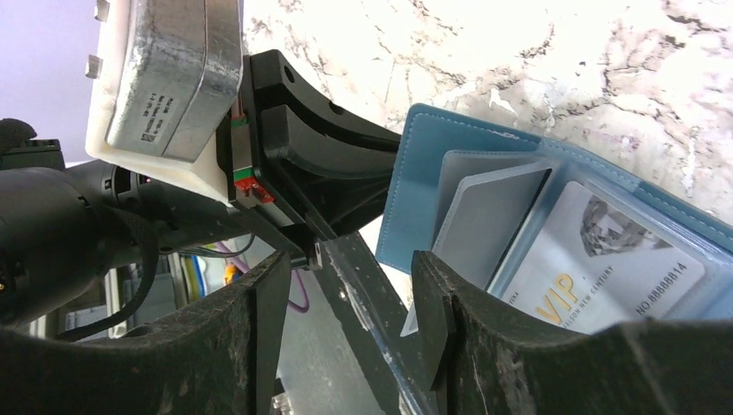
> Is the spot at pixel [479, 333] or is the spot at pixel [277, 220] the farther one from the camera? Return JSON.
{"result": "spot at pixel [277, 220]"}
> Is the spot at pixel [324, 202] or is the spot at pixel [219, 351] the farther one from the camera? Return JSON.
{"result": "spot at pixel [324, 202]"}
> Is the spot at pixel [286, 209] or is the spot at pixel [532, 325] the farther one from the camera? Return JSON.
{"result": "spot at pixel [286, 209]"}
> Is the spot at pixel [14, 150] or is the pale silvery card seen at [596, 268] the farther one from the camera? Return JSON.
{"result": "spot at pixel [14, 150]"}
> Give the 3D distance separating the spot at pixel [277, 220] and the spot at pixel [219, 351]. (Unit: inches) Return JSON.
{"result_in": 3.7}
